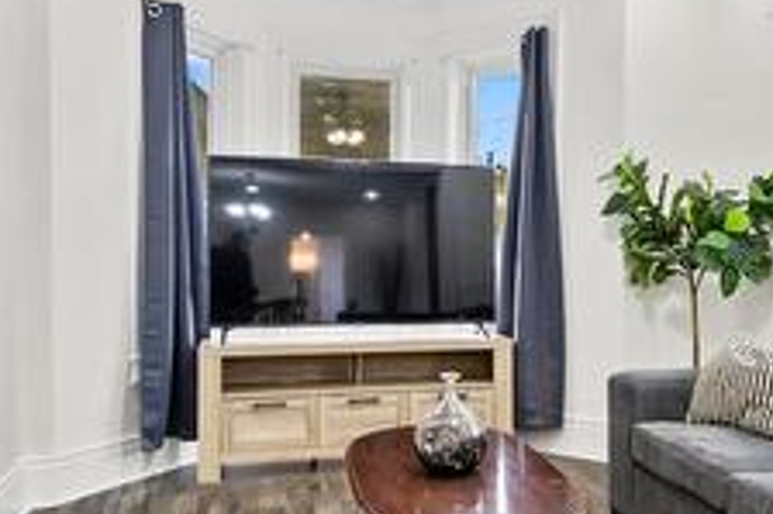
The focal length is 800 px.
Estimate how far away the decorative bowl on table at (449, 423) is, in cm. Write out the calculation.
Edge pixels: (449, 370), (449, 477)
Real span ≈ 32.7 cm
Apparent span = 477 − 370 = 107 px
Distance from the camera = focal length × real span ÷ apparent span = 800 × 32.7 ÷ 107 = 244.5 cm
